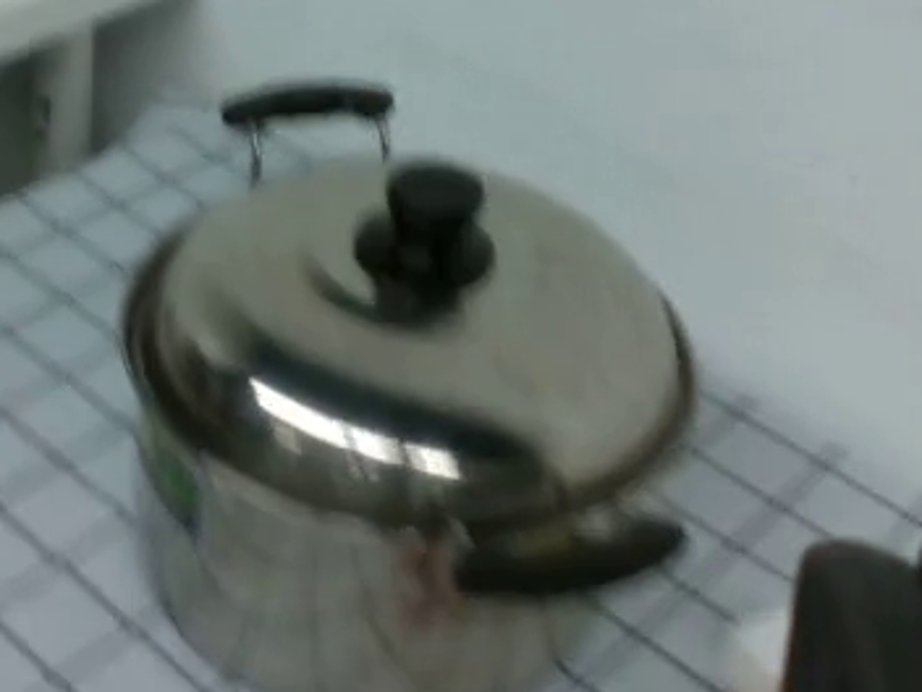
max dimension of the lid at pixel (399, 342): 8.3 inches
